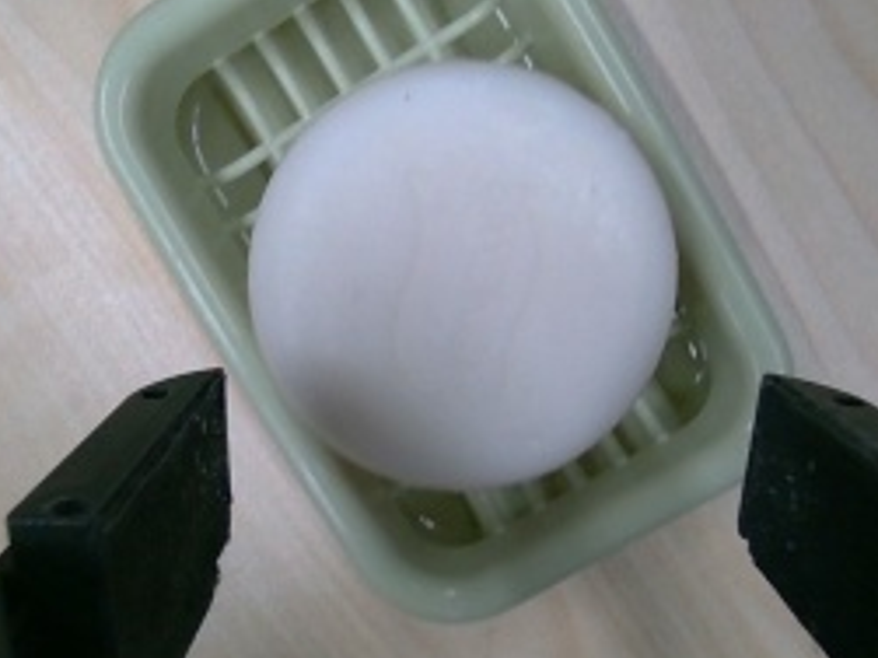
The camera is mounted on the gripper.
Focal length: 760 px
**Question:** Planning a pinch grasp: is the soap at (463, 267) narrower than the 3.3 cm finger gap? True or false?
**Answer:** false

**Question:** Need the farther of the green dish at (152, 152) and the soap at (463, 267) from the camera.
**Answer:** the green dish

**Question:** Could you tell me how far apart the green dish at (152, 152) and the soap at (463, 267) really are, in centimeters?
**Answer:** 6.2 cm

